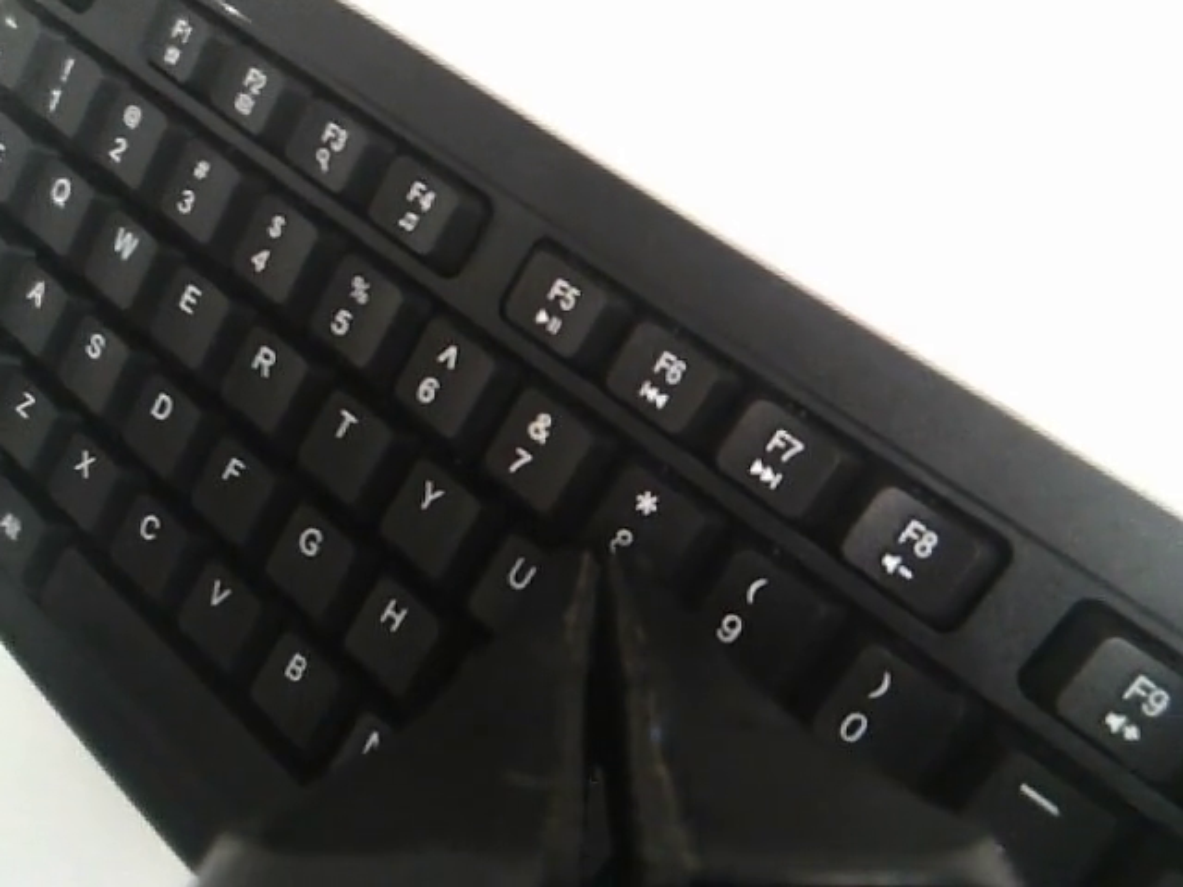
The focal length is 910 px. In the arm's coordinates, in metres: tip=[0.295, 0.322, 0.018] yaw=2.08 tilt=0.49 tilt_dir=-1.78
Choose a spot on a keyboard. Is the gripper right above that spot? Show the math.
Keyboard: at (355, 352)
Where the gripper would land: (623, 645)
Gap right in the image ≈ -0.047 m
Gap up in the image ≈ 0.041 m
Image right, in the arm's axes = (cos(yaw), sin(yaw)) = (cos(2.08), sin(2.08)) = (-0.487, 0.873)
Image up, in the arm's axes = (-sin(yaw), cos(yaw)) = (-0.873, -0.487)
Move = gap right × image right + gap up × image up = -0.047 × (-0.487, 0.873) + 0.041 × (-0.873, -0.487) = (-0.013, -0.061) m
New position = tip + move = (0.295, 0.322) + (-0.013, -0.061) = (0.282, 0.261) m
Length of the move = √((-0.013)² + (-0.061)²) = 0.062 m
Lined up (within 0.02 m)? 0.062 ≥ 0.02, so no
